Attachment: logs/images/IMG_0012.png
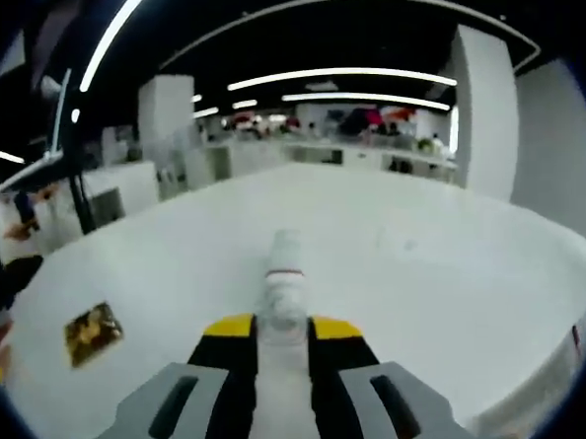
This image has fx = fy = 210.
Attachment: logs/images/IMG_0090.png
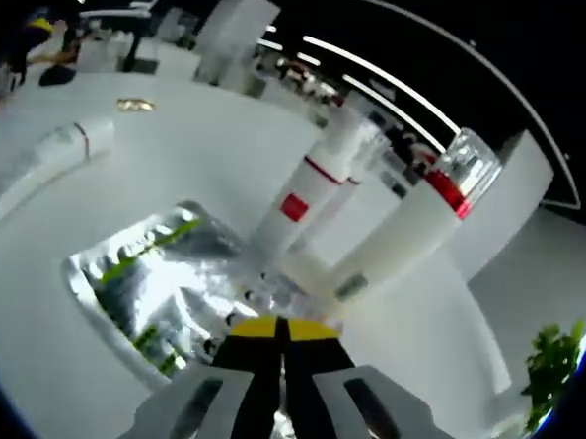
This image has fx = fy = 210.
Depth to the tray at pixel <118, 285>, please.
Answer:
About 0.082 meters
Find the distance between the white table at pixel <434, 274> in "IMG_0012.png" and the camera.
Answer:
About 0.184 meters
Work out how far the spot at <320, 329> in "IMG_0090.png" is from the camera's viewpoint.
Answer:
About 0.091 meters
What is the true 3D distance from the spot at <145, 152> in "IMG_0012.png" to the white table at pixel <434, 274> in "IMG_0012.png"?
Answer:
About 5.001 meters
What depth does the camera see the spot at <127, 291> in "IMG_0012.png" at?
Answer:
About 0.156 meters
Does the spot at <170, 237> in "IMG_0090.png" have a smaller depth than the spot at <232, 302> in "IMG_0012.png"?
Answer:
Yes
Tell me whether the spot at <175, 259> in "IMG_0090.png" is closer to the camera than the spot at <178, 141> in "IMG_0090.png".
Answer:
Yes
